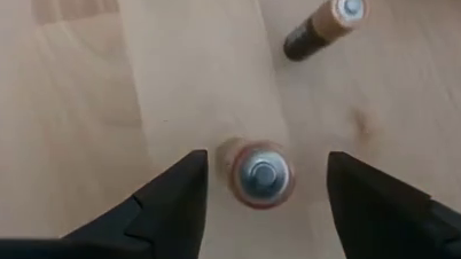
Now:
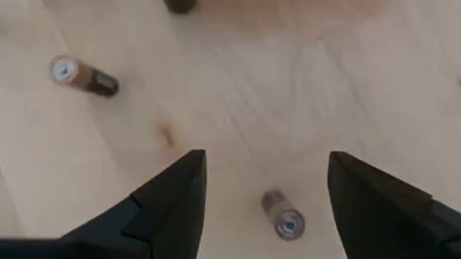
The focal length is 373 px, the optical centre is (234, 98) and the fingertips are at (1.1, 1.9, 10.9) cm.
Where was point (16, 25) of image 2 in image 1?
out of view
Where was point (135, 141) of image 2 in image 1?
[320, 124]
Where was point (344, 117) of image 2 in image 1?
out of view
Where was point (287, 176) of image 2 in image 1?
out of view
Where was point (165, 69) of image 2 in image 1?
[369, 43]
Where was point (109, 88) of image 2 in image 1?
[298, 51]
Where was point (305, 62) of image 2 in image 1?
out of view
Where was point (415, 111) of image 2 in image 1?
out of view
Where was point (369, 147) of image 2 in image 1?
out of view
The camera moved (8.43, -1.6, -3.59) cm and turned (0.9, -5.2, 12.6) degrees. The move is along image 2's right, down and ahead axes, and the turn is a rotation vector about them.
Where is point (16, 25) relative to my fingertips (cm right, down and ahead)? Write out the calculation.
In image 1: out of view, so can't triangulate
Depth: about 16.6 cm
Right of the camera = (x - centre x) * depth / focal length = (16 - 234) * 16.6 / 373 = -9.7 cm
Down from the camera = (y - centre y) * depth / focal length = (25 - 98) * 16.6 / 373 = -3.2 cm
From the fingertips = (right, down, depth) - fingertips = (-9.7, -3.2, 16.6) - (1.1, 1.9, 10.9) = (-10.8, -5.1, 5.7) cm
Is that point where the fingertips would close? no
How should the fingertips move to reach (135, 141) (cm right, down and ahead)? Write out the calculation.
In image 1: (320, 124)
Lens distortion: small
With the camera's turn undone = (320, 124) rotated by (-0.9, 5.2, -12.6) degrees = (361, 107)
Disparity in x = 361 - 135 = 226 px
Pixels from centre = 361 - 234 = 127 px
Depth = (focal length * move right - pixels from centre * move ahead) / disparity = (373 * 8.43 - 127 * (-3.59)) / 226 = (3144.39 - (-455.93)) / 226 = 3600.32 / 226 = 15.9 cm
Right of the camera = (x - centre x) * depth / focal length = (135 - 234) * 15.9 / 373 = -4.2 cm
Down from the camera = (y - centre y) * depth / focal length = (141 - 98) * 15.9 / 373 = 1.8 cm
From the fingertips = (right, down, depth) - fingertips = (-4.2, 1.8, 15.9) - (1.1, 1.9, 10.9) = (-5.3, -0.1, 5.0) cm
Is that point where the fingertips would close? no
